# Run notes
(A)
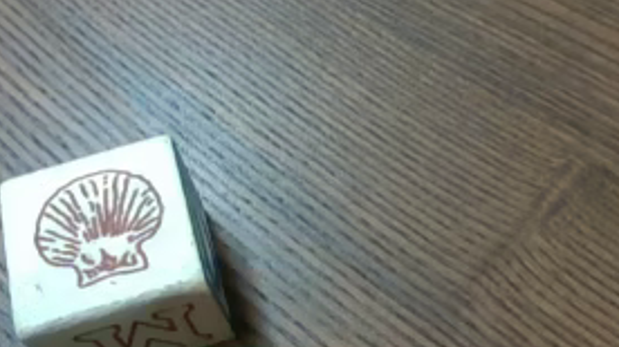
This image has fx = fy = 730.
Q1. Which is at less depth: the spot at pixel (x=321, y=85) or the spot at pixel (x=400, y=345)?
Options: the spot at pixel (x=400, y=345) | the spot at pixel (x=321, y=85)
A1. the spot at pixel (x=400, y=345)

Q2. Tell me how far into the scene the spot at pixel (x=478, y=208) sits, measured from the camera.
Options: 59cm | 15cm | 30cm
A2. 15cm

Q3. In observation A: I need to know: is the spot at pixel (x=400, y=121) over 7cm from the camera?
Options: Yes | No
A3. Yes

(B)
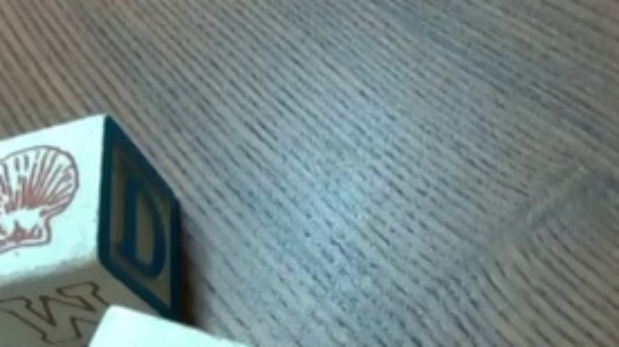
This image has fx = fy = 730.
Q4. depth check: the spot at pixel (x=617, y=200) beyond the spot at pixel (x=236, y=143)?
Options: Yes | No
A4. No

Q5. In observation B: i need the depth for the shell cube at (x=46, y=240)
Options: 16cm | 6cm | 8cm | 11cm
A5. 11cm

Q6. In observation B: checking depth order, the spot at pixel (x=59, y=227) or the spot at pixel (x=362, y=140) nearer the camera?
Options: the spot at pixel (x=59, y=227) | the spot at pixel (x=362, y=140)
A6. the spot at pixel (x=59, y=227)

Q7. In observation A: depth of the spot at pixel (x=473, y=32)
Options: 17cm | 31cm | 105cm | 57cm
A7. 17cm

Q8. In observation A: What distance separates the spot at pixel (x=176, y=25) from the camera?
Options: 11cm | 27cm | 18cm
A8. 18cm

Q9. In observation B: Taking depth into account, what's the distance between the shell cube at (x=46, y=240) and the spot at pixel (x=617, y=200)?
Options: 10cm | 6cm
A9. 10cm

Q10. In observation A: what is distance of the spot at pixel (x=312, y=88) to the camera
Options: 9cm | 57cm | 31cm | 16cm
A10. 16cm

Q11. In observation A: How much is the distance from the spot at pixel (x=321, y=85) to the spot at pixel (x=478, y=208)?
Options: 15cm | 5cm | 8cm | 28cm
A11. 5cm

